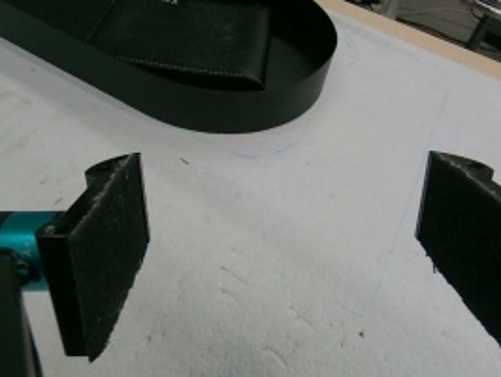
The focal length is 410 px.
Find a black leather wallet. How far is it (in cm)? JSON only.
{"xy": [196, 38], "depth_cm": 26.3}
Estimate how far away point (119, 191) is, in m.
0.095
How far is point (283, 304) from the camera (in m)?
0.175
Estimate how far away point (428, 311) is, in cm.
18.3
